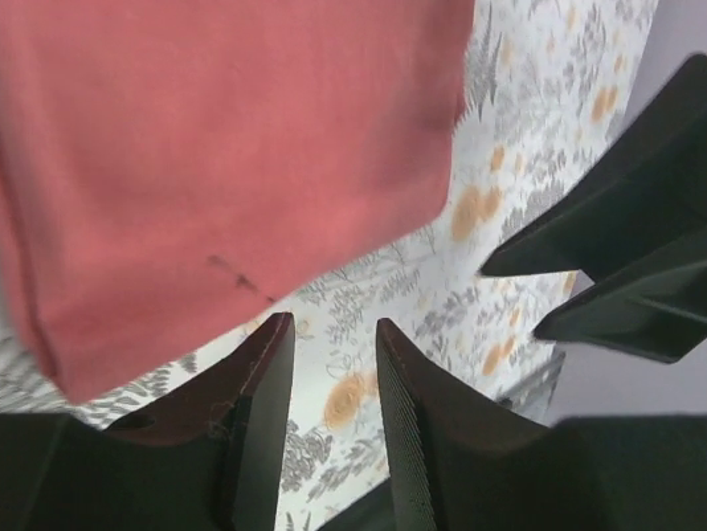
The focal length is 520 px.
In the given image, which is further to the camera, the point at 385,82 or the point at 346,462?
the point at 346,462

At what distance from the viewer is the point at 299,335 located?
0.978 ft

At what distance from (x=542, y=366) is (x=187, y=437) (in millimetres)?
750

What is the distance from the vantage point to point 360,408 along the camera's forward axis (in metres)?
0.380

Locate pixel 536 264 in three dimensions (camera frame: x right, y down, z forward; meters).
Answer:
(0.076, -0.001, 0.217)

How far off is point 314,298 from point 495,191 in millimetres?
217

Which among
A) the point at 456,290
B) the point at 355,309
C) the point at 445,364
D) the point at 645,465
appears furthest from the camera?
the point at 445,364

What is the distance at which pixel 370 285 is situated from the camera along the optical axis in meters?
0.338

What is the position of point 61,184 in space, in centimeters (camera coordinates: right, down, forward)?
(-8.3, -2.3, 14.5)

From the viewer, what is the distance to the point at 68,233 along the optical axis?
0.154 m

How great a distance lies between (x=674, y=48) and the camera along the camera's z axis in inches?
25.12

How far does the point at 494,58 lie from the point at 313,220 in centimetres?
22.9

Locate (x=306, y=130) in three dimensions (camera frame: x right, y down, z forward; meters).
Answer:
(-0.019, -0.054, 0.205)

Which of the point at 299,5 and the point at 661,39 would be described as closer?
the point at 299,5

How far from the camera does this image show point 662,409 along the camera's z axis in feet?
2.381

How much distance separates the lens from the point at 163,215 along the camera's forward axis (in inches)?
6.66

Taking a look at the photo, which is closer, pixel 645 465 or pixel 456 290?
pixel 645 465

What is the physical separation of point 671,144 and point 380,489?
0.360 m

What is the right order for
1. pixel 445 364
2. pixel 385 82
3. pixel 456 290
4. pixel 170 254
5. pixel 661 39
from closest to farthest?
pixel 170 254 → pixel 385 82 → pixel 456 290 → pixel 445 364 → pixel 661 39

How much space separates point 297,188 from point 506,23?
0.815 feet

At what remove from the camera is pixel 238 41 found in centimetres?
17.5

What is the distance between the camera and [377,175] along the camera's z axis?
25.1 centimetres
